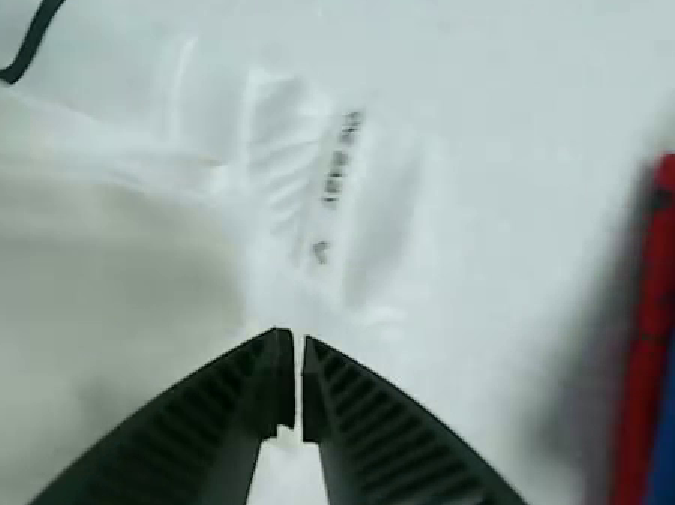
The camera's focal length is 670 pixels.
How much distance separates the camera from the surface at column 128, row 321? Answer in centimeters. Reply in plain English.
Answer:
In camera coordinates, the surface at column 128, row 321 has a depth of 15.8 centimeters.
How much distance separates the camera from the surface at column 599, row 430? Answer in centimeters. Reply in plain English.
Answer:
In camera coordinates, the surface at column 599, row 430 has a depth of 18.8 centimeters.
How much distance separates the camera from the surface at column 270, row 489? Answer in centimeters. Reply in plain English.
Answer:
In camera coordinates, the surface at column 270, row 489 has a depth of 16.9 centimeters.
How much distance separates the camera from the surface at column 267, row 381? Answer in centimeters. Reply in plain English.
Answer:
In camera coordinates, the surface at column 267, row 381 has a depth of 11.9 centimeters.
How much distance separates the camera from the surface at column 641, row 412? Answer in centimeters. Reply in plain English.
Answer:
In camera coordinates, the surface at column 641, row 412 has a depth of 18.3 centimeters.
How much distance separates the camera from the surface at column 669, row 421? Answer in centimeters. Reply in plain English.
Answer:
In camera coordinates, the surface at column 669, row 421 has a depth of 16.6 centimeters.
